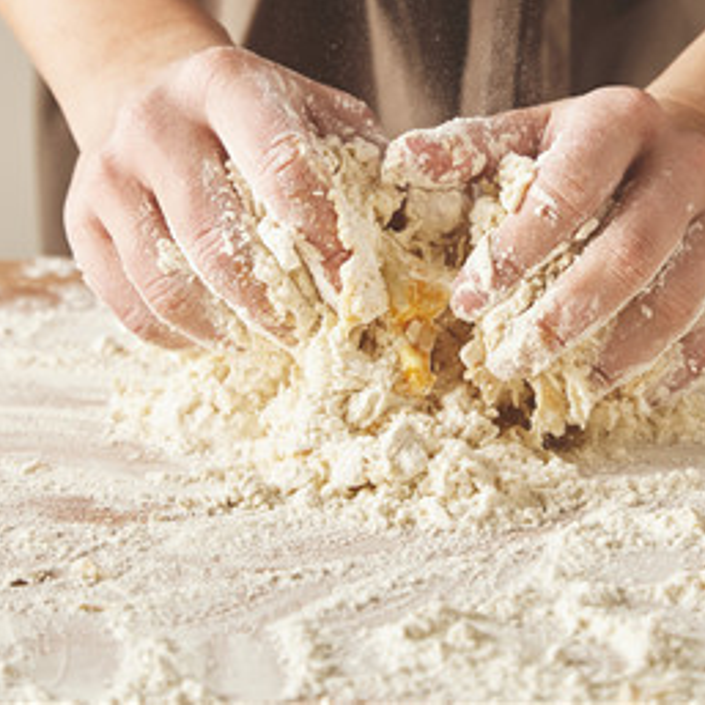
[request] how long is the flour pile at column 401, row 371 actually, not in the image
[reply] around 8.3 inches
